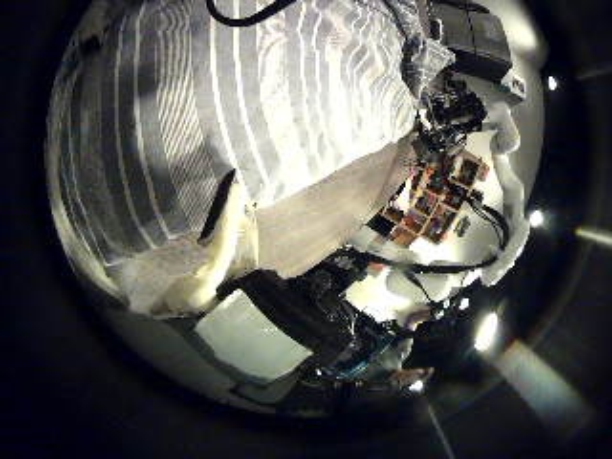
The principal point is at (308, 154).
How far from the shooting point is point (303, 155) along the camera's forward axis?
121 mm

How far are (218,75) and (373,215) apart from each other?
0.493 m

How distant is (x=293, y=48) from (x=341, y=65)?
0.053 m

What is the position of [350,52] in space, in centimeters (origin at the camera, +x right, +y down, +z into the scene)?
(4.2, -10.0, 11.9)

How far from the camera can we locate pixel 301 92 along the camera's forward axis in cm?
10.4

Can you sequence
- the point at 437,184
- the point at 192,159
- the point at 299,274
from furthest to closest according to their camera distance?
the point at 437,184 → the point at 299,274 → the point at 192,159

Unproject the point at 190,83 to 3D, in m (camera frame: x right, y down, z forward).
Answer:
(-0.061, -0.037, 0.056)

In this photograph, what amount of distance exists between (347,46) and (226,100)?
0.117 meters

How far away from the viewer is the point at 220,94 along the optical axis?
0.069 metres

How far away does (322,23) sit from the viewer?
0.091m

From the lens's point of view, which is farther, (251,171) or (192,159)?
(251,171)

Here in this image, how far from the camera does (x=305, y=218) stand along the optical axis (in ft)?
0.580

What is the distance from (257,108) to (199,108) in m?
0.034

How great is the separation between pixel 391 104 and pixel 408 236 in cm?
294.7

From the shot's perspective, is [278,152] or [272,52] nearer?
[272,52]

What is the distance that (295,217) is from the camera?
6.44 inches

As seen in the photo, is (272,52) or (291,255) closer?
(272,52)

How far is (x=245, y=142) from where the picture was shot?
0.286 feet

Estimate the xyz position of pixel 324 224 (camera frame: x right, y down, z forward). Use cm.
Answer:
(2.5, 11.2, 21.6)

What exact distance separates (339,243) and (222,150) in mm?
332

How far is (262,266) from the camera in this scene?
0.514 feet

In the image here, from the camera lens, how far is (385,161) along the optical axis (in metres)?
0.304

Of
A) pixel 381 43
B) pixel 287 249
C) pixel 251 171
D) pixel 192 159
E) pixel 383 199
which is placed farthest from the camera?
pixel 383 199
